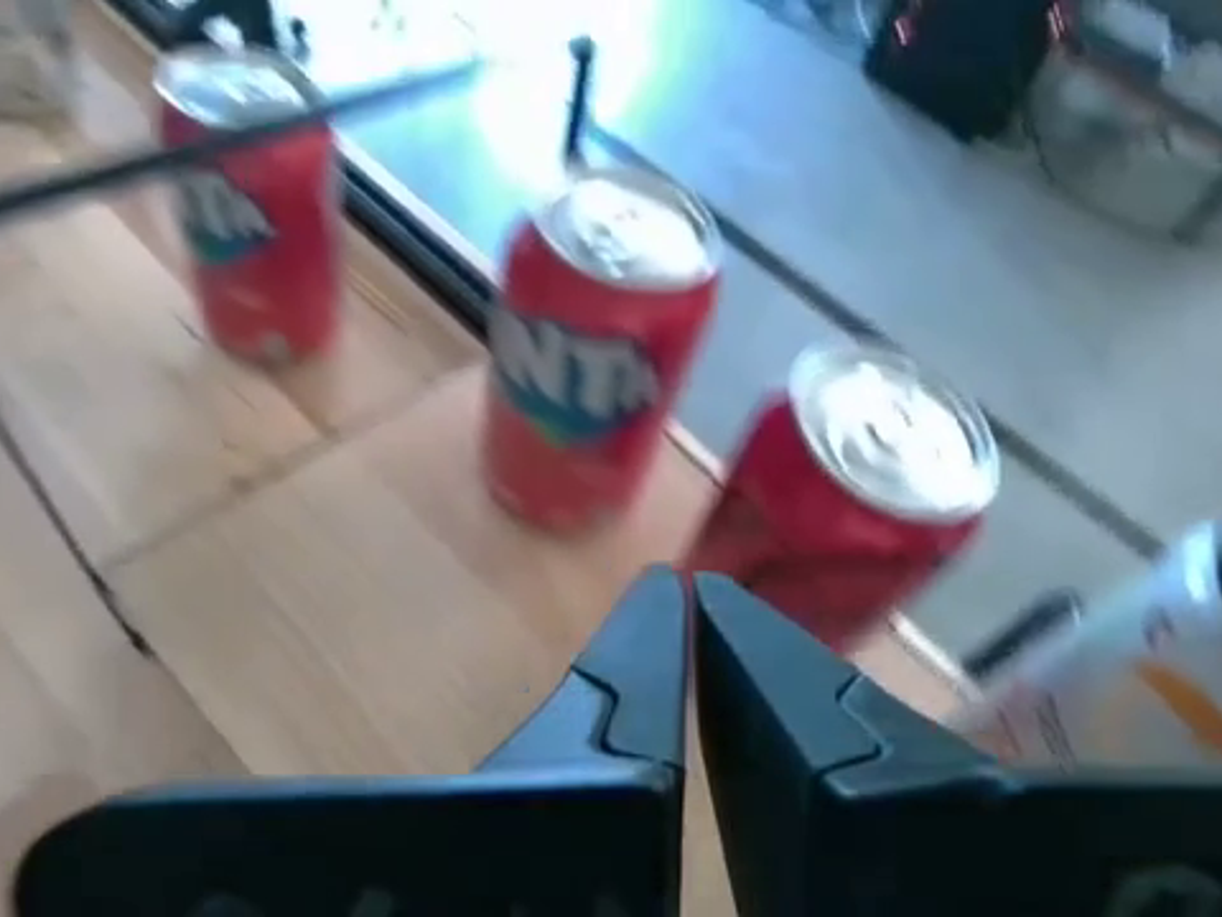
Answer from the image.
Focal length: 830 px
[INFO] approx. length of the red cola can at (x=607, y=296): 0.127m
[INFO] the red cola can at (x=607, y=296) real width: 0.059m
